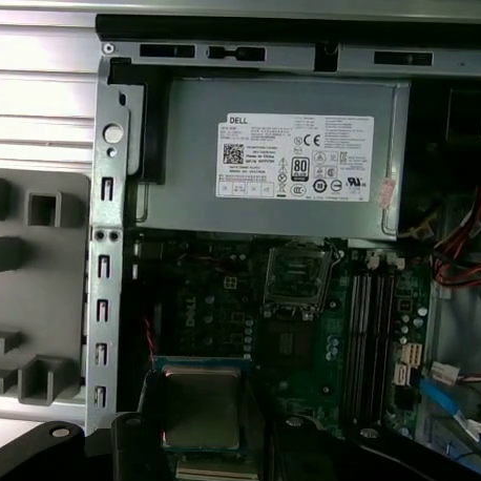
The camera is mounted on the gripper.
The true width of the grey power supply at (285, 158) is 8 centimeters.
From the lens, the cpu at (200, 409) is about 16 centimeters away.
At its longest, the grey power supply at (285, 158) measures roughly 12 centimeters.
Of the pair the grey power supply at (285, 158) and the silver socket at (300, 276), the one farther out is the silver socket.
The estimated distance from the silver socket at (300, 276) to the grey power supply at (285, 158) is 17 centimeters.
